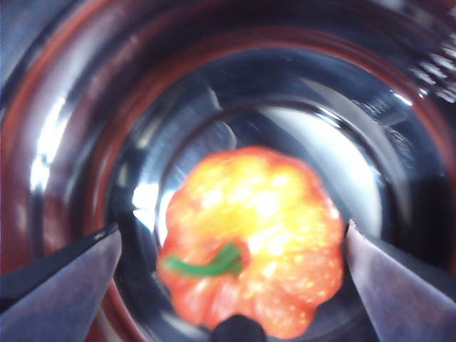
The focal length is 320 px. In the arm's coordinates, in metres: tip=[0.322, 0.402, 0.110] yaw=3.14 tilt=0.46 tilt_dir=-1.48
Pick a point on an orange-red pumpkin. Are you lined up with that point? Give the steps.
Orange-red pumpkin: pixel (253, 235)
Going straight down, the gripper lands at: (233, 232)
Error right in the image: about 0.008 m
Error up in the image: about 0.001 m
Image right, in the arm's axes = (cos(yaw), sin(yaw)) = (cos(3.14), sin(3.14)) = (-1.000, 0.002)
Image up, in the arm's axes = (-sin(yaw), cos(yaw)) = (-0.002, -1.000)
Move = error right * image right + error up * image up = 0.008 * (-1.000, 0.002) + 0.001 * (-0.002, -1.000) = (-0.008, -0.001) m
Goal = tip + move = (0.322, 0.402) + (-0.008, -0.001) = (0.314, 0.401) m
Distance to move = sqrt((-0.008)^2 + (-0.001)^2) = 0.008 m
Lined up (within 0.02 m)? 0.008 < 0.02, so yes
